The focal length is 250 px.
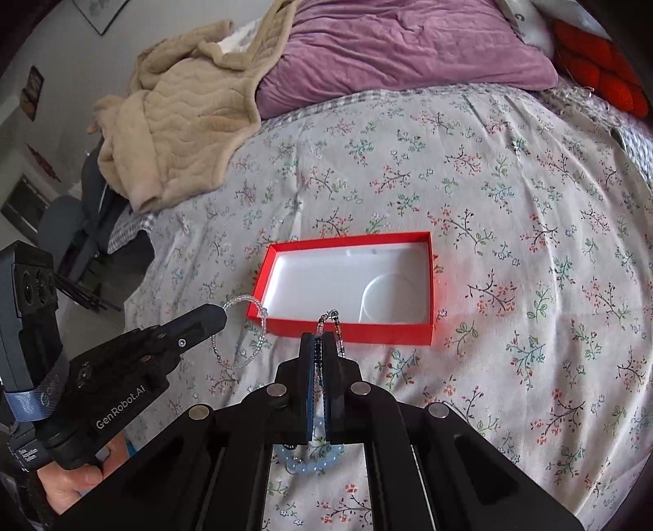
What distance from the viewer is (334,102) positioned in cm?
46.0

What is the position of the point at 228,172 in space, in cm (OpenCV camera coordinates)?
(-20.4, -23.2, 50.7)

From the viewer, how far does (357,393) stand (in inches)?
3.01

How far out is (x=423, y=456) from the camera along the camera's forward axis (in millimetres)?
57

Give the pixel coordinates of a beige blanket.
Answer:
(184, 114)

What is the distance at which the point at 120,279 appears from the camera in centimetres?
140.7

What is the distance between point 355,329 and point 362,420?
0.147 meters

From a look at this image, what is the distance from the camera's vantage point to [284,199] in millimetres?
418

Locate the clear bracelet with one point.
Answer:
(263, 321)

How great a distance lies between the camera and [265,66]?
0.478 metres

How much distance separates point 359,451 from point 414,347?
11.6 centimetres

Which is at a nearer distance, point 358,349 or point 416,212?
point 358,349

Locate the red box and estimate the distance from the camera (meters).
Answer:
(347, 328), 0.218 meters

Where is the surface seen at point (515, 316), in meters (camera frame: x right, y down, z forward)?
(0.190, 0.040, 0.185)

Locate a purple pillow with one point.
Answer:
[388,49]

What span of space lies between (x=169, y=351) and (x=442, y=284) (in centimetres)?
25.0

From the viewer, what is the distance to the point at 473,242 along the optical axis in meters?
0.246

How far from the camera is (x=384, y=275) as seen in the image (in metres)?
0.241

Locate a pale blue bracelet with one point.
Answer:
[314,464]

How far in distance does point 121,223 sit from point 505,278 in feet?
4.411

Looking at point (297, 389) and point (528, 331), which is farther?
point (528, 331)

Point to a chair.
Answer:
(90, 229)

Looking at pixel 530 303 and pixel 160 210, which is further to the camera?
pixel 160 210
